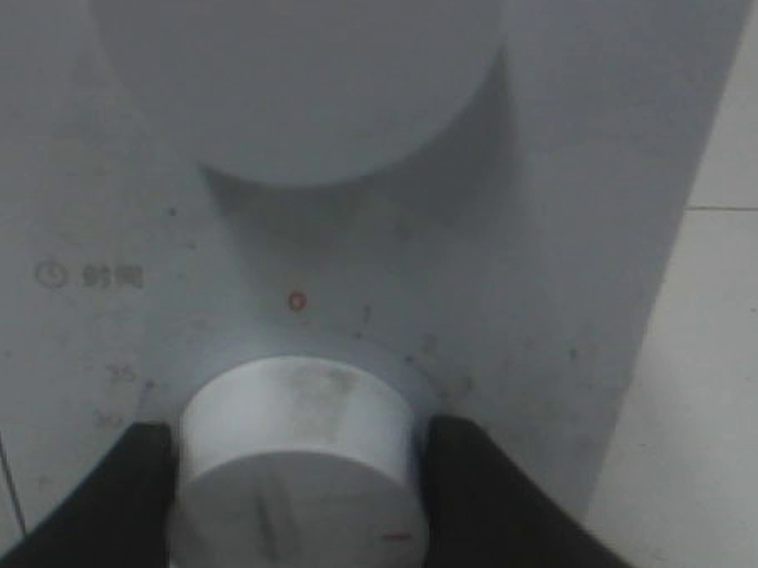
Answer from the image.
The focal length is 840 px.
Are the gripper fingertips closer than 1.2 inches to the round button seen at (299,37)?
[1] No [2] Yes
1
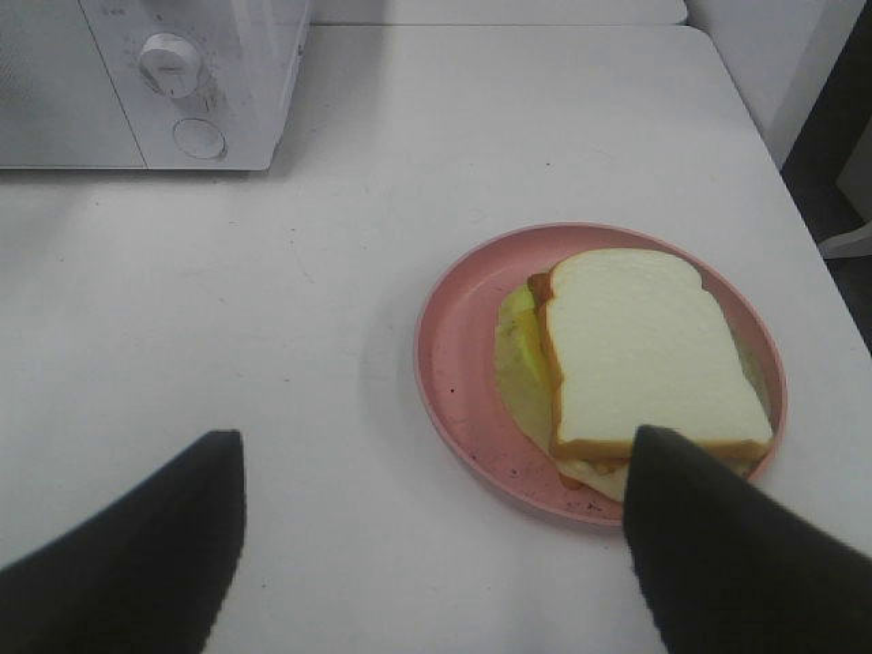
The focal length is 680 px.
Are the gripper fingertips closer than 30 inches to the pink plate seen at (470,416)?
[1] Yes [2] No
1
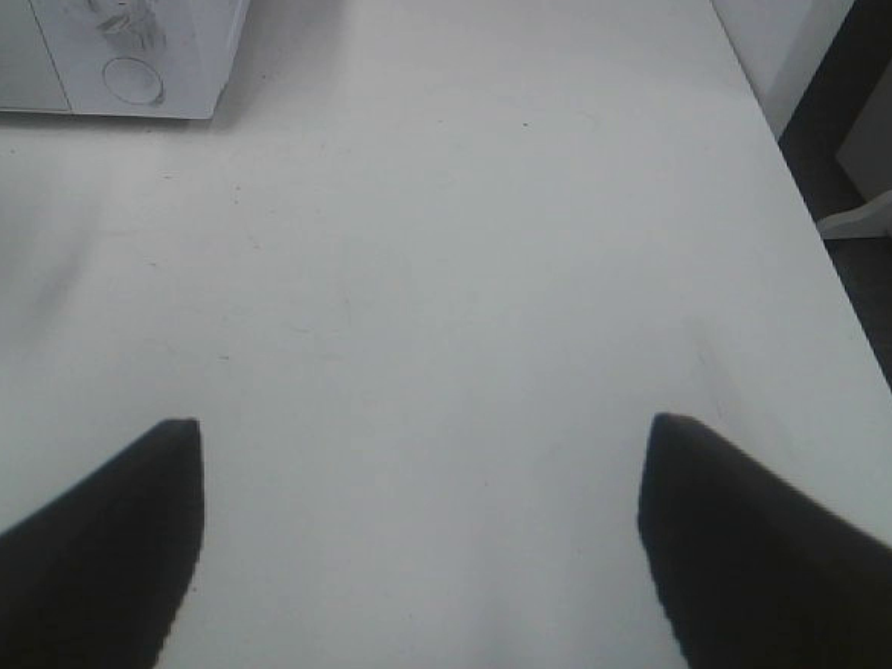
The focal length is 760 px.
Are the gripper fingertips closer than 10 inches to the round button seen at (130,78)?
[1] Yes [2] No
2
